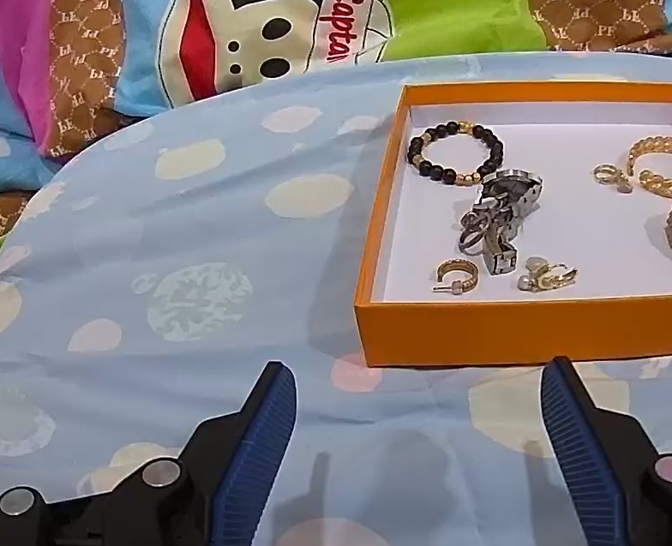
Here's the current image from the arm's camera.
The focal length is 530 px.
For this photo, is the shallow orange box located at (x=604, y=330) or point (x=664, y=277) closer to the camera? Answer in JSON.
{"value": "shallow orange box located at (x=604, y=330)"}
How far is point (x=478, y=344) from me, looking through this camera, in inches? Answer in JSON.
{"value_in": 6.9}
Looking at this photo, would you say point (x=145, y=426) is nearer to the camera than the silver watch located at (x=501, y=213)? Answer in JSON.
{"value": true}
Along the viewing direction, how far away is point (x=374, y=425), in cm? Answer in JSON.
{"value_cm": 17.4}
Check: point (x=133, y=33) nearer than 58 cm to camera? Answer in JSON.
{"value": true}
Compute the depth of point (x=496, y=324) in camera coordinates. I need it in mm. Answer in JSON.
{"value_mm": 169}
